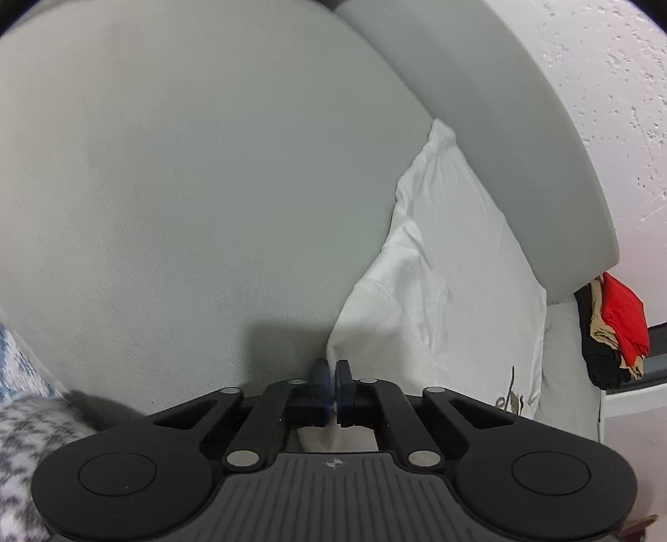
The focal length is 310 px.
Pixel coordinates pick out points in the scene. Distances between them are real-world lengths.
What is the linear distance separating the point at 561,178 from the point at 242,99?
0.61 meters

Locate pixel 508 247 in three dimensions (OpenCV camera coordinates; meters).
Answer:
(0.321, -0.080, 0.501)

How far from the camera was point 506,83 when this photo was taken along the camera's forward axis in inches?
16.64

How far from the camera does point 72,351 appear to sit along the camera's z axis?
10.8 centimetres

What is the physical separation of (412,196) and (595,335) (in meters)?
0.60

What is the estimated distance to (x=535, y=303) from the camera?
53.5 cm

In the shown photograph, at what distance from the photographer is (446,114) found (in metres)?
0.49

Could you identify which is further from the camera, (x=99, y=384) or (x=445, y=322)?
(x=445, y=322)

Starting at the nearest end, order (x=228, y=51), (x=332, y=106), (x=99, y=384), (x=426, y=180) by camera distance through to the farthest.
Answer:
(x=99, y=384), (x=228, y=51), (x=332, y=106), (x=426, y=180)

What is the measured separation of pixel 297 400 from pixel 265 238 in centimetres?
13.0

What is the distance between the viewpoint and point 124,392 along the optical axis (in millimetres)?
119

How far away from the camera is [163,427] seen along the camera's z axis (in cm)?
6.6

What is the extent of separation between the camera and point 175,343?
14.4 cm

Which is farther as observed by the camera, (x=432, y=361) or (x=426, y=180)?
(x=426, y=180)

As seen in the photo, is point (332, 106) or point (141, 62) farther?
point (332, 106)

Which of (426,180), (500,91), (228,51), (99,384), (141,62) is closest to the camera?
(99,384)

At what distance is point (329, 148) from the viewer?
266mm

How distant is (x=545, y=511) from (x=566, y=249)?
0.72 meters

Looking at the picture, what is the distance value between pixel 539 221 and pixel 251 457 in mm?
686

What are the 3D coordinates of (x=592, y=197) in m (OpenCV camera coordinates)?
(0.559, -0.204, 0.471)

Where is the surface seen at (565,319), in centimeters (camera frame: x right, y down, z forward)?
(54.7, 6.8, 58.1)

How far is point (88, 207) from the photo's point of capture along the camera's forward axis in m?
0.13

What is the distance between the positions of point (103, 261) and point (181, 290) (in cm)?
4.8
